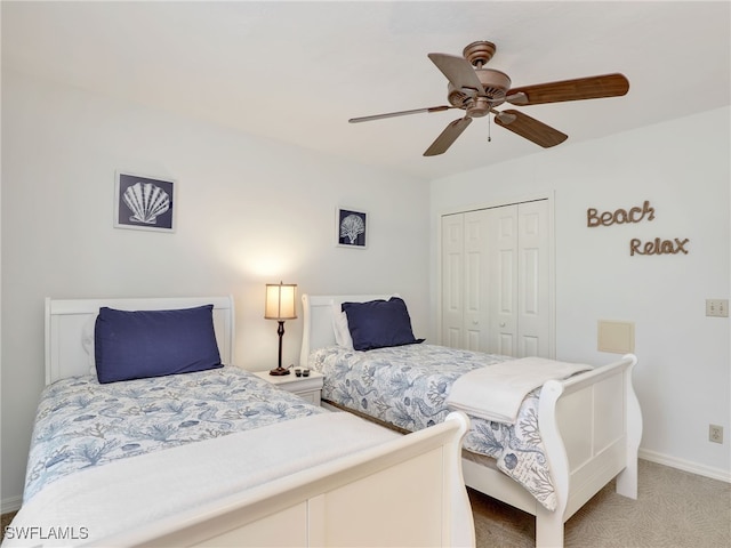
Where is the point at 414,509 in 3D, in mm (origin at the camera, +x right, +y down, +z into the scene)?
(140, 681, 1184)

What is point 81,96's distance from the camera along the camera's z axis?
246cm

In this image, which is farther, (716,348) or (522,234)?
(522,234)

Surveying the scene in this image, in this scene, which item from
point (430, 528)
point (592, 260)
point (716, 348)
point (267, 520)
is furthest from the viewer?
point (592, 260)

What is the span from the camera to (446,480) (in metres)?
1.28

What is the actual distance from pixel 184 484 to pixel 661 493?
2.75 meters

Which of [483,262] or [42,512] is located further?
[483,262]

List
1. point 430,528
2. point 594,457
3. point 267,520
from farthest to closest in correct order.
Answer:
point 594,457 > point 430,528 > point 267,520

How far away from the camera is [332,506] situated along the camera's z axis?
101cm

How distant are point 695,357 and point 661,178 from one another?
4.13ft

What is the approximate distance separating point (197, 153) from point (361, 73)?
53.9 inches

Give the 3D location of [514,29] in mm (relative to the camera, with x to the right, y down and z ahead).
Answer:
(667, -1096, 1834)

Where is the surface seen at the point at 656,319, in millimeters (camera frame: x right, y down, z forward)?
(2070, 321, 2920)

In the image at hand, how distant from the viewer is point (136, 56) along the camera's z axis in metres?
2.10

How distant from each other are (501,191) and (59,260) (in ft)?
11.4

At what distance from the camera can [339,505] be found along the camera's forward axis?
3.35 feet

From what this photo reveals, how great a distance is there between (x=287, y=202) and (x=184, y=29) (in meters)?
1.61

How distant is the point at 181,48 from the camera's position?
2.02 metres

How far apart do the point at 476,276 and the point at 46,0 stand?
358cm

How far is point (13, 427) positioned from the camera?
2242 millimetres

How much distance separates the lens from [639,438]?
2363mm

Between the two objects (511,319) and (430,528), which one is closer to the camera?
(430,528)

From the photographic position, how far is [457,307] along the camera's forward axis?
4.23 meters
